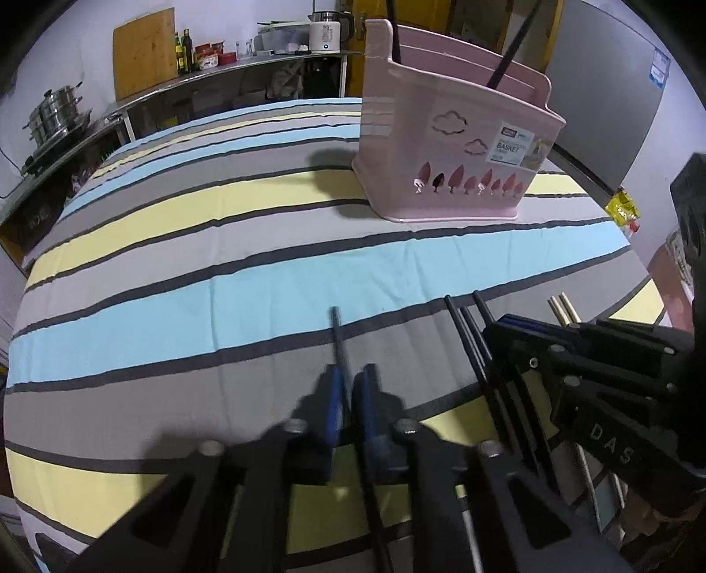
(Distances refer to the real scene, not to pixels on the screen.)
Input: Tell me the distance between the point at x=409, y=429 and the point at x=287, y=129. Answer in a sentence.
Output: Taking depth into account, the point at x=409, y=429 and the point at x=287, y=129 are 31.6 cm apart.
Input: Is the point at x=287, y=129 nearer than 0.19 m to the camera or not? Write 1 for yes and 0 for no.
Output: 0
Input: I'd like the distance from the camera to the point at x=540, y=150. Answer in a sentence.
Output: The distance between the lens and the point at x=540, y=150 is 14.5 cm.
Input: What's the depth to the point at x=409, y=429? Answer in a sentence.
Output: The distance from the camera to the point at x=409, y=429 is 7.6 cm.
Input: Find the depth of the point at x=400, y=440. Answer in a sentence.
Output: The point at x=400, y=440 lies at roughly 7.4 cm from the camera.
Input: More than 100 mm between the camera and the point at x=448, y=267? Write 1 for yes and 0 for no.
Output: 1
